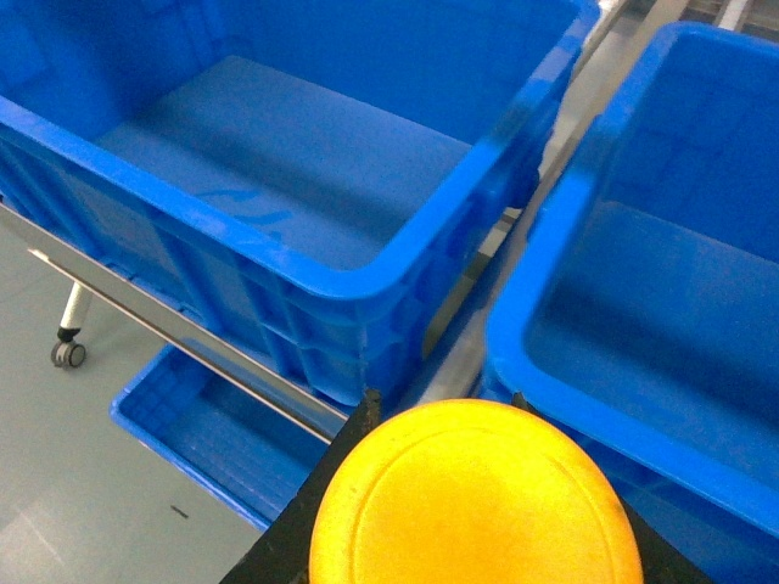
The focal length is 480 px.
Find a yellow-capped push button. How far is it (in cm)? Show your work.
Position in the image: (476, 499)
Endpoints: (325, 491), (614, 491)
Size in the image = 614 - 325 = 289 px
True size ≈ 3.8 cm
Depth = focal length · true size / size in the image = 480 · 3.8 / 289 = 6.3 cm
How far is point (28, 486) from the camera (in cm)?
102.4
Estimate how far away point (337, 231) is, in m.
0.437
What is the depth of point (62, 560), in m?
0.957
